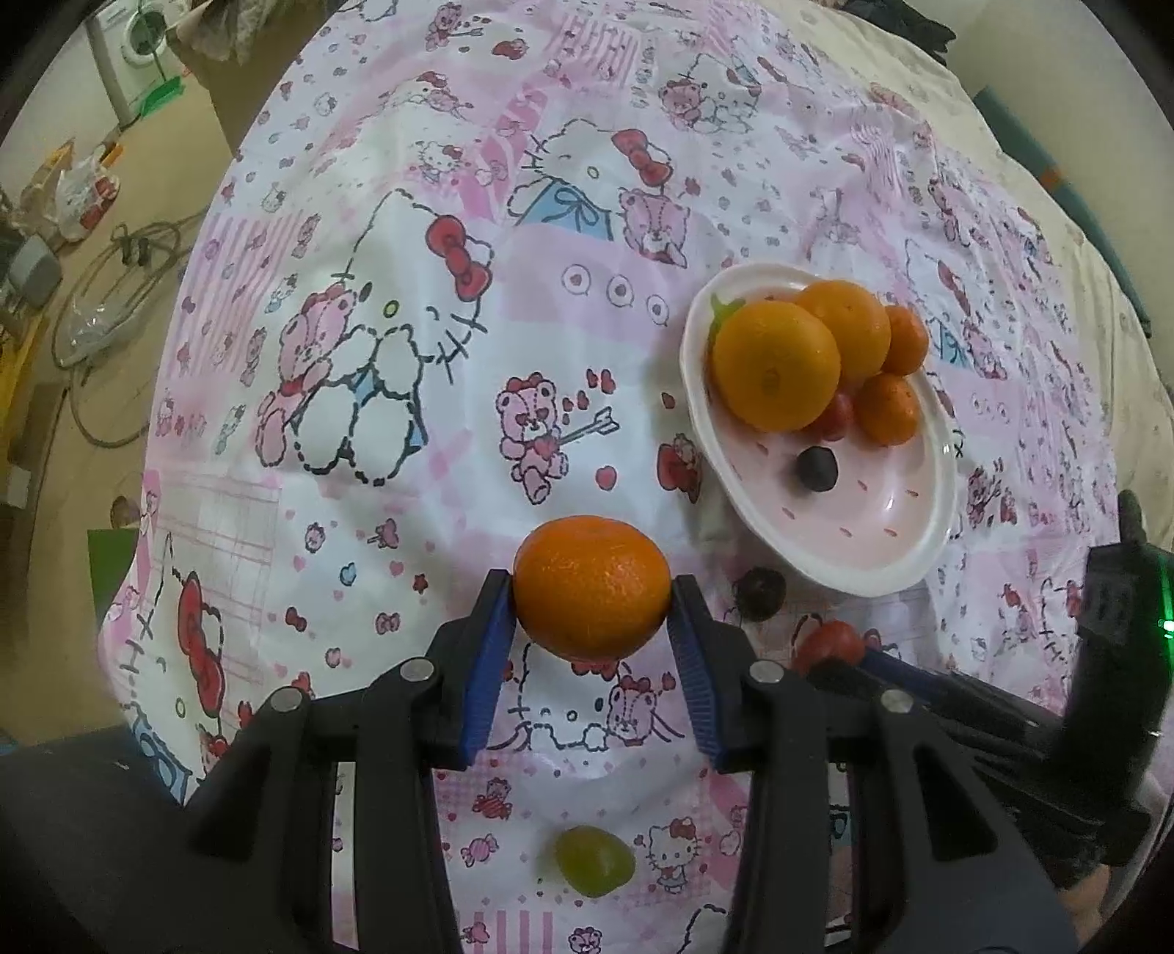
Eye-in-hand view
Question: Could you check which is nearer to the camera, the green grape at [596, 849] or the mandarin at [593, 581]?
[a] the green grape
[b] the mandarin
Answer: [b]

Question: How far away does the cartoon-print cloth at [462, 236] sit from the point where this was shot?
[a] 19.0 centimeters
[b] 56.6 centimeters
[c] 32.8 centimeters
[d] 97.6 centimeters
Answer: [a]

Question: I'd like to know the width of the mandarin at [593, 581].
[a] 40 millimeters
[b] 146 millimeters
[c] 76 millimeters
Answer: [a]

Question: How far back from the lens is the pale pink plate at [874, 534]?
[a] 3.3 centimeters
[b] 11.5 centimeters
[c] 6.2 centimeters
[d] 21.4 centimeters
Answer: [d]

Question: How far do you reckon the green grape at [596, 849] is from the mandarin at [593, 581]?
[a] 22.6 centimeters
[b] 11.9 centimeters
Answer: [b]

